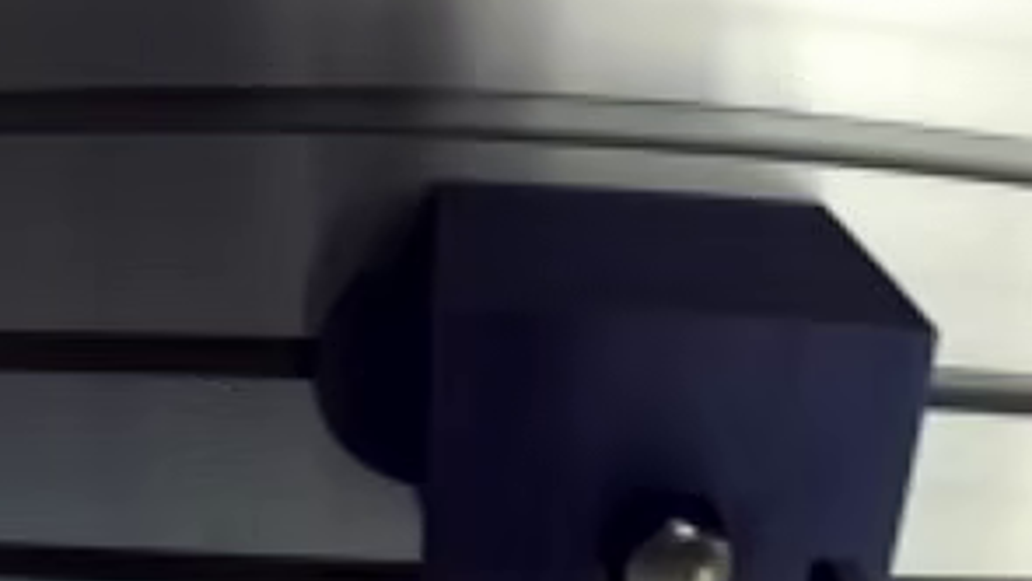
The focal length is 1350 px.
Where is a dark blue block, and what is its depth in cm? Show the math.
Location: (683, 341)
Edge pixels: (428, 457), (907, 464)
Span in the image = √((907 − 428)² + (464 − 457)²) = 479 px
Real span ≈ 7.2 cm
Depth = focal length × real span / span in the image = 1350 × 7.2 / 479 = 20.3 cm
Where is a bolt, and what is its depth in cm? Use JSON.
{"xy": [683, 561], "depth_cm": 19.6}
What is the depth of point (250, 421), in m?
0.271
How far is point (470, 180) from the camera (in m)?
0.248
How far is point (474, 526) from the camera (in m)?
0.200
